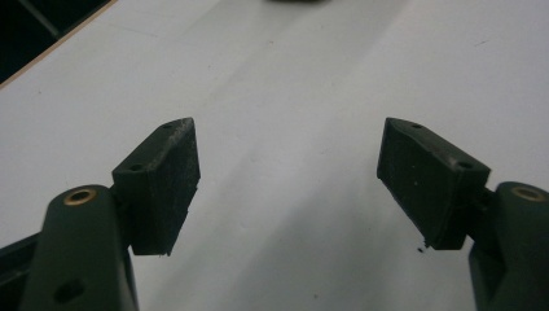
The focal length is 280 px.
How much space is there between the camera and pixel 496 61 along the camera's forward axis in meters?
0.138

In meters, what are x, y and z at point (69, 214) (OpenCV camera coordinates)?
(-0.049, 0.014, 0.066)

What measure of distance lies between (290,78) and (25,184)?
20.7 cm

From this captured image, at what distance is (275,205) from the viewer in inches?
5.20

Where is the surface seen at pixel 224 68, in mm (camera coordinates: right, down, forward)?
(-37, -65, 208)

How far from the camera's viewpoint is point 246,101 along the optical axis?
179 mm

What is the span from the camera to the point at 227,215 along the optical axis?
0.137 m

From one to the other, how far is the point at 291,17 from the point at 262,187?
0.147m

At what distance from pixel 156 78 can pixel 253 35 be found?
0.286 ft

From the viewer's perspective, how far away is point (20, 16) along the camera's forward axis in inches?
47.15

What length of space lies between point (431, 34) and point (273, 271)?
0.515ft

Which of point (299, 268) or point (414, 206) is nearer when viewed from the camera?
point (414, 206)

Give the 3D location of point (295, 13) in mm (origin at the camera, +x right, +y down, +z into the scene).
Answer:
(17, -111, 219)

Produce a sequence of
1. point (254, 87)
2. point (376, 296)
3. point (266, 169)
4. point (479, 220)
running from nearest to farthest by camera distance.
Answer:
point (479, 220), point (376, 296), point (266, 169), point (254, 87)

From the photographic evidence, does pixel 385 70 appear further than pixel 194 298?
Yes

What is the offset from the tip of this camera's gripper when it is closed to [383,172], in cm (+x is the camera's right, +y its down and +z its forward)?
(3.8, 1.1, 0.2)

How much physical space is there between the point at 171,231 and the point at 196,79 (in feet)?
0.499

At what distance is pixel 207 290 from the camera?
0.119 meters

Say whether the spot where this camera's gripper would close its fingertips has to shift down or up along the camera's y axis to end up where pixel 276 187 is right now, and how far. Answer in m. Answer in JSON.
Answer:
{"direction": "down", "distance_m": 0.020}

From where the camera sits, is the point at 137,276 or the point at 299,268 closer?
the point at 299,268

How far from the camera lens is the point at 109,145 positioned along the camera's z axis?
19.9 centimetres

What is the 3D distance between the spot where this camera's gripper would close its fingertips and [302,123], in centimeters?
5.0

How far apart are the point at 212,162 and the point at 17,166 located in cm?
18.1

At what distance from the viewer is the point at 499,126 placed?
120 millimetres

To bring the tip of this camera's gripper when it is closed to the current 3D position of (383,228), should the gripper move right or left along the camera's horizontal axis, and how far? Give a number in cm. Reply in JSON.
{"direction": "right", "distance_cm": 3.9}

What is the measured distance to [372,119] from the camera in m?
0.142

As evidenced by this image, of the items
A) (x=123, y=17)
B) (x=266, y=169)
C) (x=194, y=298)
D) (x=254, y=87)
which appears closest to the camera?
(x=194, y=298)
